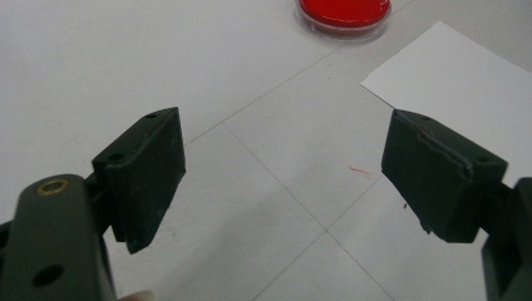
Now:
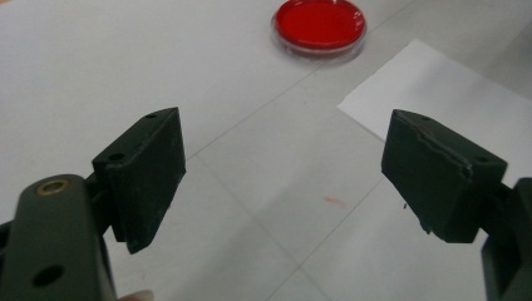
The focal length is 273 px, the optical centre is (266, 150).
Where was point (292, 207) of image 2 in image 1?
[317, 178]
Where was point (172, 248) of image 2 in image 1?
[198, 212]
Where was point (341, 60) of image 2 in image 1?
[364, 39]
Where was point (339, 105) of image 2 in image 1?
[362, 82]
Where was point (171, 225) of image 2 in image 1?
[197, 190]
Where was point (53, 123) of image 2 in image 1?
[75, 89]
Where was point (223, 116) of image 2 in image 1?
[247, 88]
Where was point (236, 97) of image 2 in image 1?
[259, 70]
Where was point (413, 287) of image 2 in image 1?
[437, 257]
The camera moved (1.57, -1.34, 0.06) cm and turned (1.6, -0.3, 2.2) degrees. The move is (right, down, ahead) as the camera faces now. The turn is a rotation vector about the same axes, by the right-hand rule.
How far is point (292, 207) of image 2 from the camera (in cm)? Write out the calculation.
Same point in image 1: (317, 178)
Lens distortion: small
Corrected for the turn = (317, 178) rotated by (-1.6, 0.3, -2.2) degrees = (320, 184)
Shift in x = 320 - 292 = 28 px
Pixels from centre = 320 - 266 = 54 px
Depth = (focal length * move right - pixels from centre * move ahead) / shift = (273 * 1.57 - 54 * 0.06) / 28 = (428.61 - 3.24) / 28 = 425.37 / 28 = 15.2 cm
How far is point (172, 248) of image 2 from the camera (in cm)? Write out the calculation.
Same point in image 1: (198, 212)
Lens distortion: small
Corrected for the turn = (198, 212) rotated by (-1.6, 0.3, -2.2) degrees = (202, 223)
Shift in x = 202 - 172 = 30 px
Pixels from centre = 202 - 266 = -64 px
Depth = (focal length * move right - pixels from centre * move ahead) / shift = (273 * 1.57 - (-64) * 0.06) / 30 = (428.61 - (-3.84)) / 30 = 432.45 / 30 = 14.4 cm
